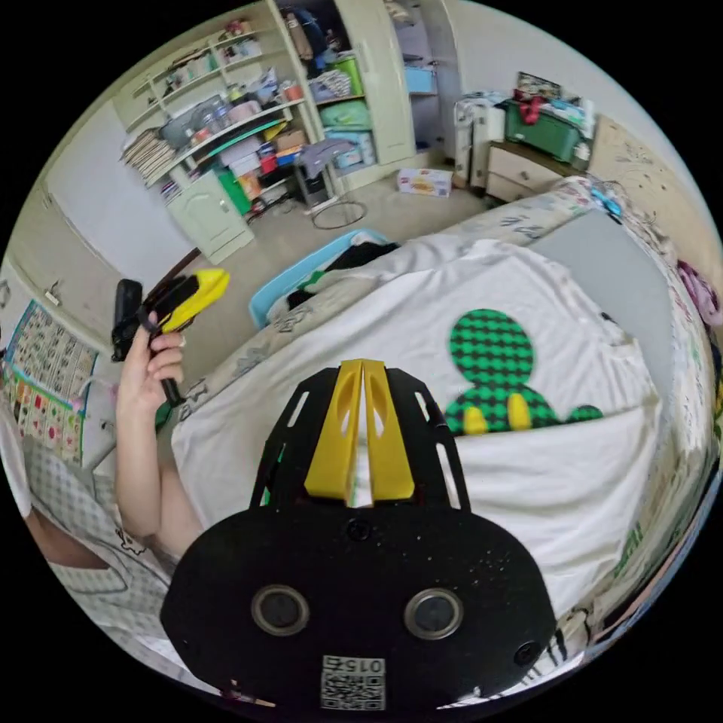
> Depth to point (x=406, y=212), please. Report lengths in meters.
1.47 m
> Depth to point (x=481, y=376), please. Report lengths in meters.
0.28 m
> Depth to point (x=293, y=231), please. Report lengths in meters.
1.63 m
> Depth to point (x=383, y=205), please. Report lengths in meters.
1.56 m
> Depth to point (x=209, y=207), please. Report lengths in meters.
1.19 m
